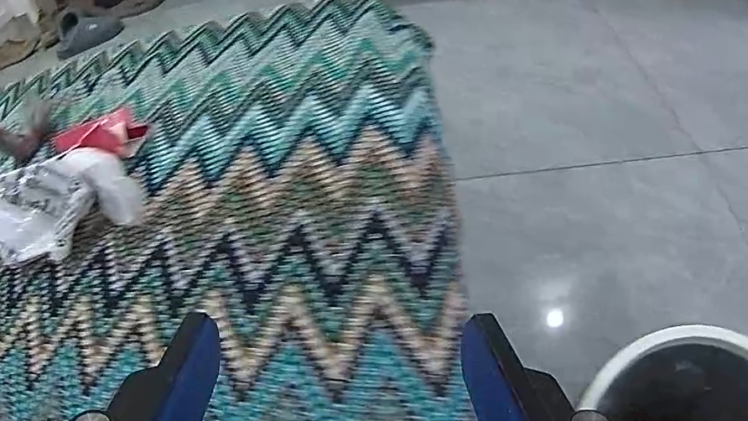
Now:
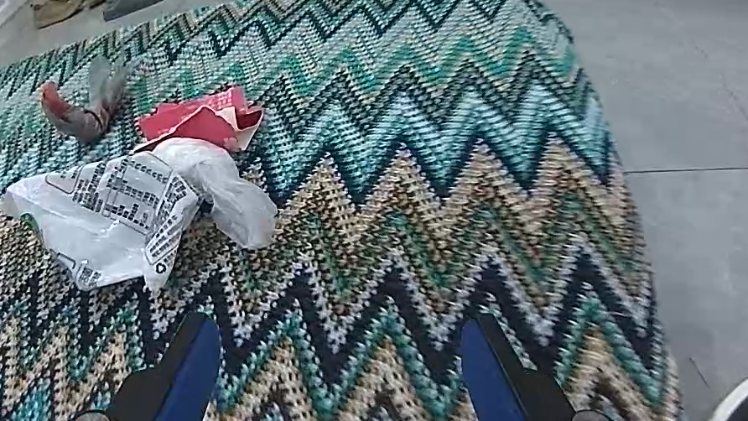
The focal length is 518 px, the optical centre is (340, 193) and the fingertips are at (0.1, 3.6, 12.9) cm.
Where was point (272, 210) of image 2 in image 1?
[145, 198]
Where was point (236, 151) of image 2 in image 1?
[127, 156]
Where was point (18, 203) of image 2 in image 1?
out of view
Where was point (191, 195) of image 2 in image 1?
[84, 189]
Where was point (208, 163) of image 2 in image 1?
[99, 165]
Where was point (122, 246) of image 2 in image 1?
[37, 231]
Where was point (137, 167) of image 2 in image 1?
[46, 170]
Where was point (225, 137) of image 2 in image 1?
[116, 146]
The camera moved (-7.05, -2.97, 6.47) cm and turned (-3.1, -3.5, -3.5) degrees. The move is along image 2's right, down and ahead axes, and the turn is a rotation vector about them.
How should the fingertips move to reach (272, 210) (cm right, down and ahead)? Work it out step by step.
Same point in image 1: (145, 198)
Lens distortion: too large to triangulate
Depth by eye: about 24.3 cm
Right of the camera = (x - centre x) * depth / focal length = (272 - 340) * 24.3 / 518 = -3.2 cm
Down from the camera = (y - centre y) * depth / focal length = (210 - 193) * 24.3 / 518 = 0.8 cm
Offset = (right, down, depth) - fingertips = (-3.2, 0.8, 24.3) - (0.1, 3.6, 12.9) = (-3.3, -2.8, 11.4) cm
Would closing now pinch that exact spot? no
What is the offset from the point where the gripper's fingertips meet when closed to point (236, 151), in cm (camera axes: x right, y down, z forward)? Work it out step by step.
Same point in image 1: (127, 156)
Lens distortion: too large to triangulate
Depth by eye: about 29.4 cm
Right of the camera = (x - centre x) * depth / focal length = (236 - 340) * 29.4 / 518 = -5.9 cm
Down from the camera = (y - centre y) * depth / focal length = (151 - 193) * 29.4 / 518 = -2.4 cm
Offset = (right, down, depth) - fingertips = (-5.9, -2.4, 29.4) - (0.1, 3.6, 12.9) = (-6.0, -6.0, 16.5) cm
Would closing now pinch that exact spot? no
